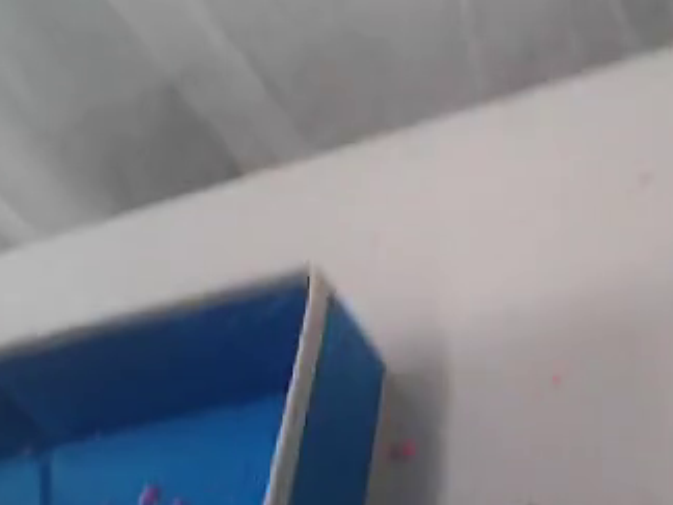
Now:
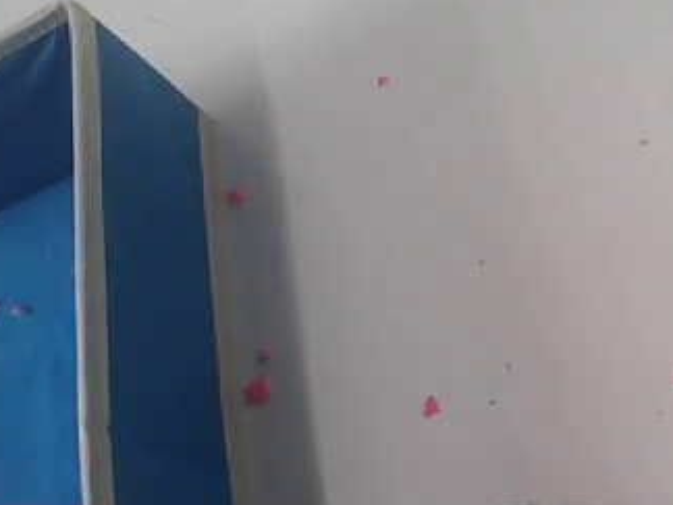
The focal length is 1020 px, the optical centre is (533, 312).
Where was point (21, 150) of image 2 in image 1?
[231, 368]
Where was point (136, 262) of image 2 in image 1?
[314, 496]
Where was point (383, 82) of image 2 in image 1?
[555, 380]
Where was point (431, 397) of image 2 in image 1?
out of view
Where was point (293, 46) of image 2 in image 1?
[482, 329]
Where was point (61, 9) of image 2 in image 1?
[305, 269]
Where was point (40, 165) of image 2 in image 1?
[241, 383]
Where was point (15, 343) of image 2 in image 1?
out of view
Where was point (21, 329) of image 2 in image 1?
out of view
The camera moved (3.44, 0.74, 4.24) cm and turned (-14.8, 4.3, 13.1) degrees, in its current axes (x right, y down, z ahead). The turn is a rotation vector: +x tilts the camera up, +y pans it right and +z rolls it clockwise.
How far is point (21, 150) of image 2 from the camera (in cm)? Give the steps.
Match in image 1: (231, 368)
Lens distortion: too large to triangulate
Estimated depth: about 48.2 cm
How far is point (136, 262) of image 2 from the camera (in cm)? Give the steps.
Match in image 1: (314, 496)
Lens distortion: small
Without the rotation = (314, 496) rotated by (14.8, -4.3, -13.1) degrees = (255, 287)
Disparity in x = 255 - 136 = 119 px
Pixels from centre = 255 - 533 = -278 px
Depth = (focal length * move right - pixels from centre * move ahead) / disparity = (1020 * 3.44 - (-278) * 4.24) / 119 = (3508.8 - (-1178.72)) / 119 = 4687.52 / 119 = 39.4 cm
